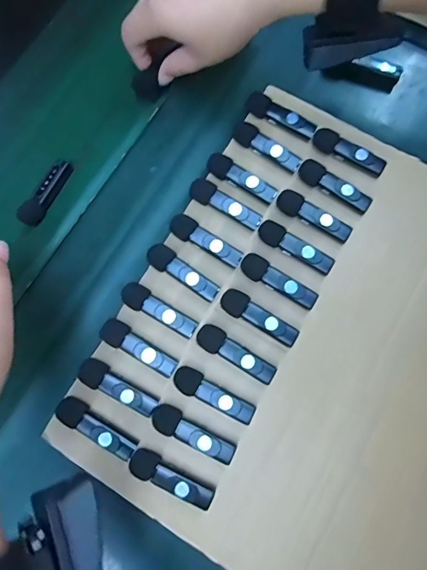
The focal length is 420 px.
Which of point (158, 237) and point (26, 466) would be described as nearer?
point (26, 466)

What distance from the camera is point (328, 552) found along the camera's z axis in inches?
12.47

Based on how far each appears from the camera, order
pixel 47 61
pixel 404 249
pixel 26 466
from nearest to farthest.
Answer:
pixel 26 466, pixel 404 249, pixel 47 61

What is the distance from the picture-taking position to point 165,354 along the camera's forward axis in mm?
324

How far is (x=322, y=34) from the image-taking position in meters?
0.315

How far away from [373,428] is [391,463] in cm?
2.8

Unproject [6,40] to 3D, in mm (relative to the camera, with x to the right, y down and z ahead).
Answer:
(-471, -562, 904)

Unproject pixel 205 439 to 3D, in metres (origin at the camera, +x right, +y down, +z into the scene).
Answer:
(-0.005, 0.108, 0.310)

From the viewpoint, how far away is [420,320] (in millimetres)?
361

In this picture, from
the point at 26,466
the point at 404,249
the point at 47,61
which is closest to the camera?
the point at 26,466

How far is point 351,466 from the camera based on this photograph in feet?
1.133

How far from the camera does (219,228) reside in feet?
1.145

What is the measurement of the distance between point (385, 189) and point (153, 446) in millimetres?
281

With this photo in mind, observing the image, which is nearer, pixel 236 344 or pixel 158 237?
pixel 236 344

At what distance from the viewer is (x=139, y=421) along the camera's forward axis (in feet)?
1.090

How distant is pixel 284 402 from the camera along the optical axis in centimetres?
36.2

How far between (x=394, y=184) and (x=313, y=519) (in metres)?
0.272

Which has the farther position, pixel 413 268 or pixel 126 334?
pixel 413 268

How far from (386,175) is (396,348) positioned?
149 millimetres

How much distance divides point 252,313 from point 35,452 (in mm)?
187

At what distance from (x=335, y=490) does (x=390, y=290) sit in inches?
6.56

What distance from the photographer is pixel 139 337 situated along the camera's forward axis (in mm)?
325

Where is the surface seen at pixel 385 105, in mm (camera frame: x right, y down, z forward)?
(163, -172, 379)
